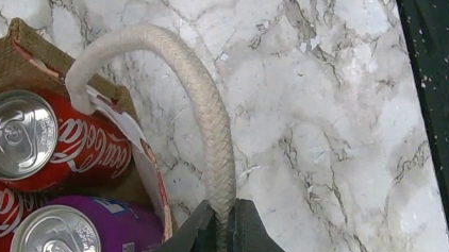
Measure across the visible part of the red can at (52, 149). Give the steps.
Actual span ≈ 5.7 cm
Opposite edges: (52, 93), (52, 186)
Span in pixels = 186 - 93 = 93 px
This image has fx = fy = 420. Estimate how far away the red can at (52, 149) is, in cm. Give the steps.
Distance = focal length * actual span / span in pixels = 420 * 5.7 / 93 = 25.7 cm
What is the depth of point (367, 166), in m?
0.335
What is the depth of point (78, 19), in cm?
37.6
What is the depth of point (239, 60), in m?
0.357
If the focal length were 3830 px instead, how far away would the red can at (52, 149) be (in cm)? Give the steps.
Distance = focal length * actual span / span in pixels = 3830 * 5.7 / 93 = 234.7 cm
